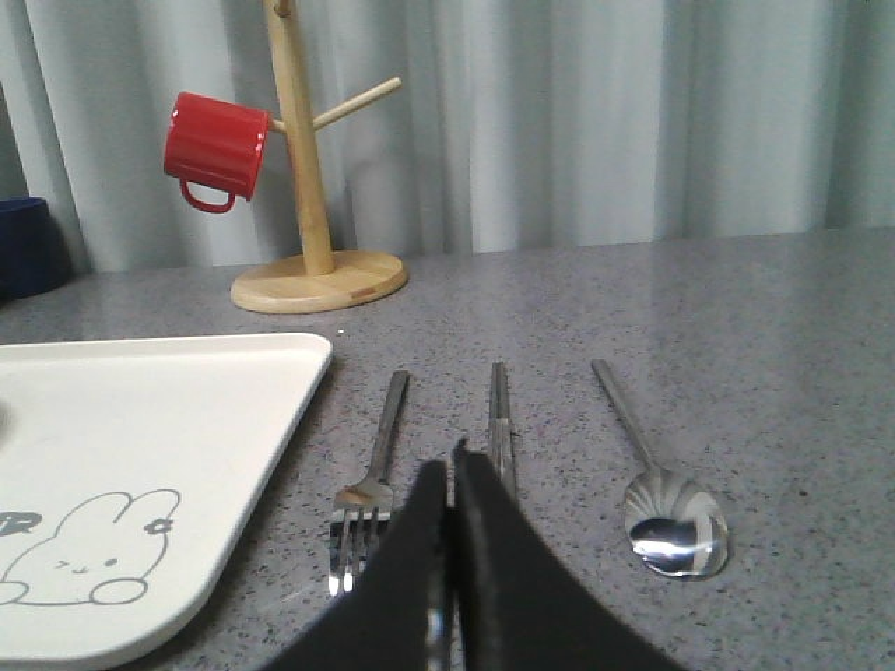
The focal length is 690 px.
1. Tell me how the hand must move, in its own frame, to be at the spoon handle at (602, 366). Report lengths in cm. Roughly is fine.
9 centimeters right / 10 centimeters down / 27 centimeters forward
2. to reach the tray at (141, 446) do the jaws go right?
no
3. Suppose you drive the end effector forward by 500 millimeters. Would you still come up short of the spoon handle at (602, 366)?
no
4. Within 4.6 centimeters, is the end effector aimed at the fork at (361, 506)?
no
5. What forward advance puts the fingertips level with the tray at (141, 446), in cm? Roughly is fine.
around 21 centimeters
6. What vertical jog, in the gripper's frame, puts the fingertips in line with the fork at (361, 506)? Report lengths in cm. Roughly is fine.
9 centimeters down
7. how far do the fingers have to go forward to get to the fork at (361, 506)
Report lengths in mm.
around 128 millimeters
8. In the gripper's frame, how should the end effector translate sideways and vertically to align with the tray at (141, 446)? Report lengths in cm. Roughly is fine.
16 centimeters left / 11 centimeters down
